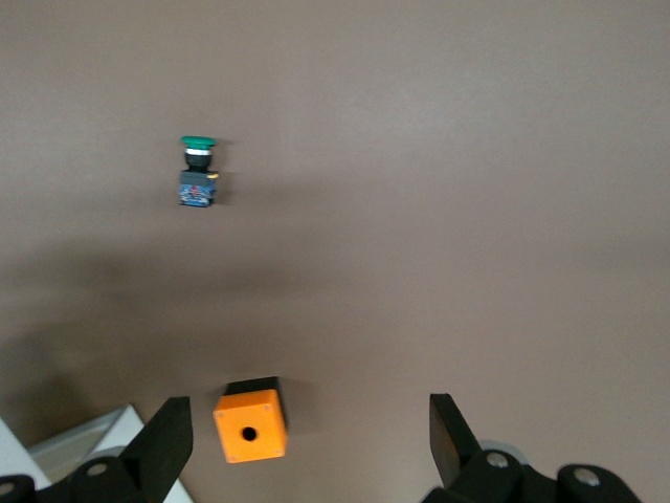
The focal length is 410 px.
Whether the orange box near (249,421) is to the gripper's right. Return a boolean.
false

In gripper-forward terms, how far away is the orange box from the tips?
12.5 inches

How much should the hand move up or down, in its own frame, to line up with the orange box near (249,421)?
7.3 inches down

